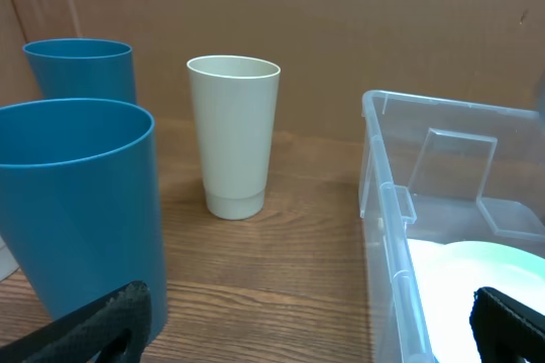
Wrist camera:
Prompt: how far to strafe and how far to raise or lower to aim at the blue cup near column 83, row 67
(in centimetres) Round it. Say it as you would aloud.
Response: twenty-one centimetres left, four centimetres up

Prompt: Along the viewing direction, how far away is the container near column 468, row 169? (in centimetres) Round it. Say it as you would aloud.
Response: forty-five centimetres

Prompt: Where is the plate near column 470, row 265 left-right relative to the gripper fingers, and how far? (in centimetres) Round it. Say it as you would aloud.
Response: fifteen centimetres right

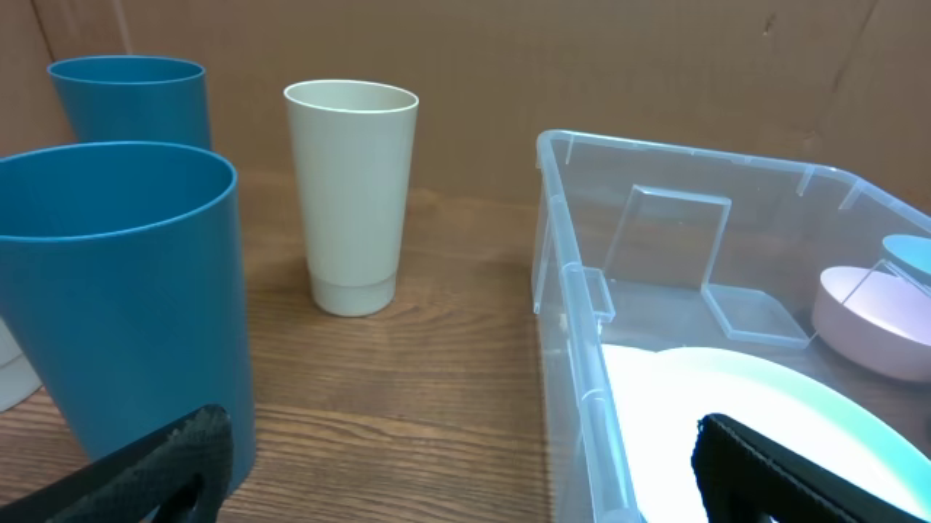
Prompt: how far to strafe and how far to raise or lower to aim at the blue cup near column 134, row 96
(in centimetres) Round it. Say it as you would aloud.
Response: twenty-one centimetres left, four centimetres up

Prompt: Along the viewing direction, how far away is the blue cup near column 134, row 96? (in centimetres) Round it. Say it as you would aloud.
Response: twenty-nine centimetres

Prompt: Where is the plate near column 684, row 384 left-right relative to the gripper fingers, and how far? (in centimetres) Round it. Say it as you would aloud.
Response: fifteen centimetres right

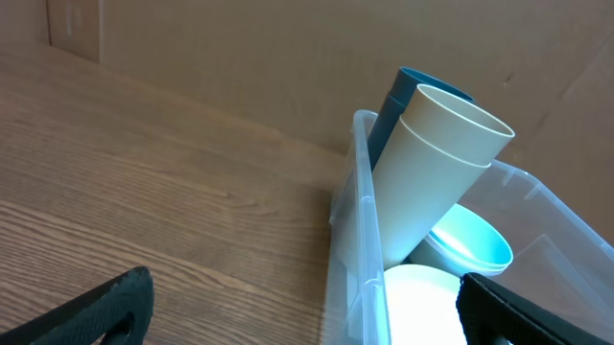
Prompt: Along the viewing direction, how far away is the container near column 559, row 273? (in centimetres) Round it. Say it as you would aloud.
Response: thirty-five centimetres

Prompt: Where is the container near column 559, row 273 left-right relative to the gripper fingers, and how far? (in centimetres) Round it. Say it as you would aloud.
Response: twenty-nine centimetres right

